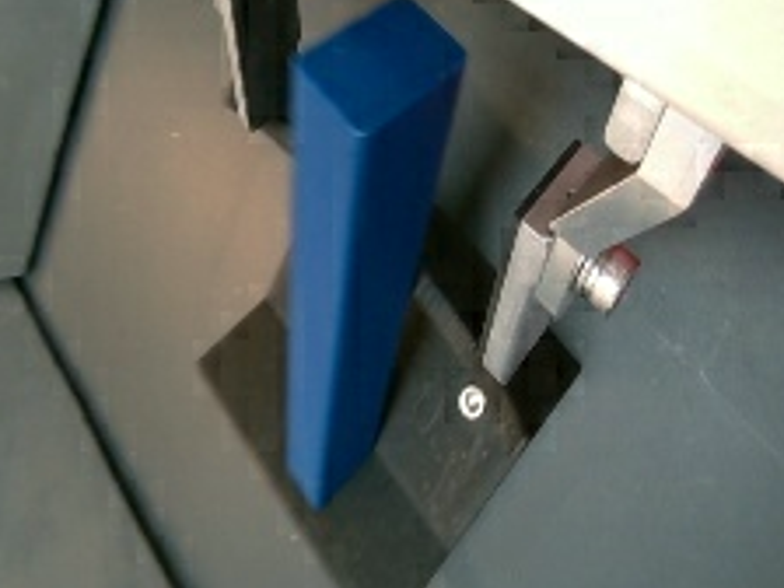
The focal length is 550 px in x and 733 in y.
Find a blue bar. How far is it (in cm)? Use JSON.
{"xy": [376, 103], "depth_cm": 10.3}
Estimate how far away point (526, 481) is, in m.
0.209
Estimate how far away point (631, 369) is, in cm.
18.7
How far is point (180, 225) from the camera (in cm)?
29.9
